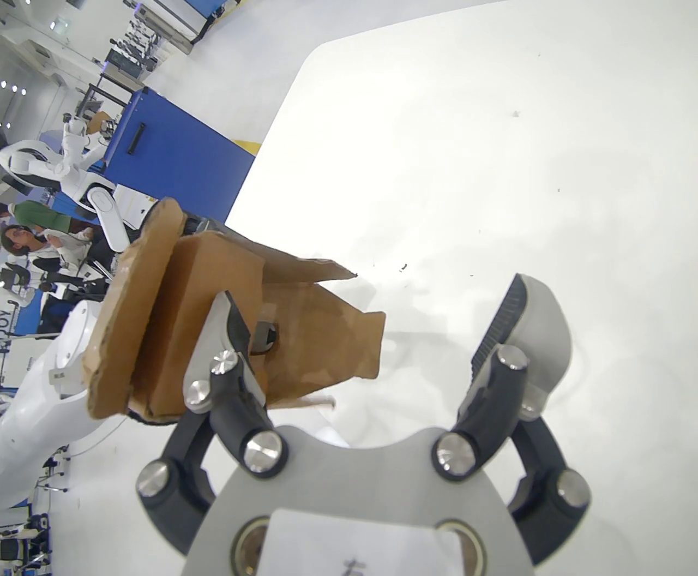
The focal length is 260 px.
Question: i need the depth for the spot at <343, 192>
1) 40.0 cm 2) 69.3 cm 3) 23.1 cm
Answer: 1

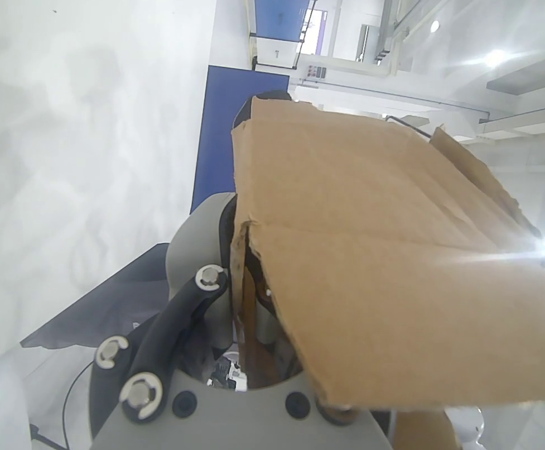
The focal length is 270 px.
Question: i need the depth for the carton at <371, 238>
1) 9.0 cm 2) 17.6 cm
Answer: 1

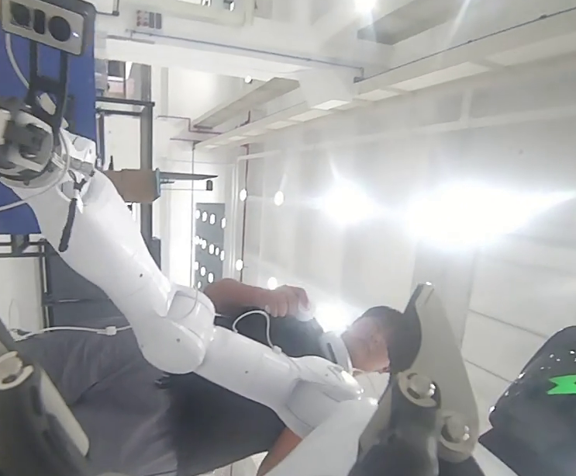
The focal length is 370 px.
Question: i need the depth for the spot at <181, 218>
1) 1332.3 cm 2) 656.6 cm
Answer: 2

